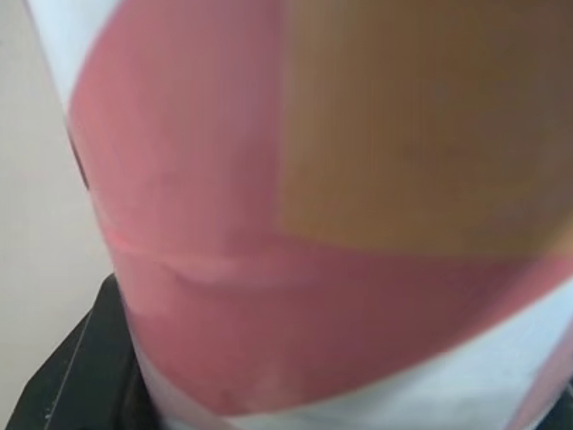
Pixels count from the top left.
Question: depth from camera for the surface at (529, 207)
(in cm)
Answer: ~4.9cm

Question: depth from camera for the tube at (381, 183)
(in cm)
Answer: ~4.8cm

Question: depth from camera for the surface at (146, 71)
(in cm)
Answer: ~4.9cm

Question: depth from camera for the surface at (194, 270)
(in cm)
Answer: ~5.8cm

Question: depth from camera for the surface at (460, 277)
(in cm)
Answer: ~5.3cm

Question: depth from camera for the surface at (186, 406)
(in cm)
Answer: ~6.0cm

